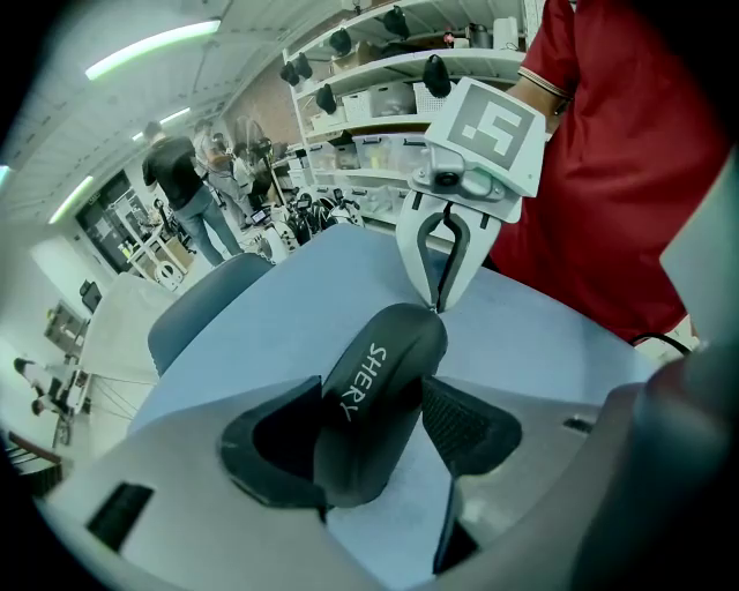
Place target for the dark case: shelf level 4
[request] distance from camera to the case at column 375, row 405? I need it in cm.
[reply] approximately 9.8 centimetres
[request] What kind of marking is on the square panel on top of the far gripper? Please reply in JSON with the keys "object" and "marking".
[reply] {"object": "square panel on the far gripper", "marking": "blocky grey and white square marker pattern"}
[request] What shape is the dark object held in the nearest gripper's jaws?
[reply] Elongated with rounded ends
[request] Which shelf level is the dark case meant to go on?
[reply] The dark case is meant to go on shelf level 4.
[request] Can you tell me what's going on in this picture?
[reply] A gripper holds a dark, rounded case marked "SHERY" over a pale blue table while a second gripper touches its far end, with a person in red beside it and shelves and other people in the background.
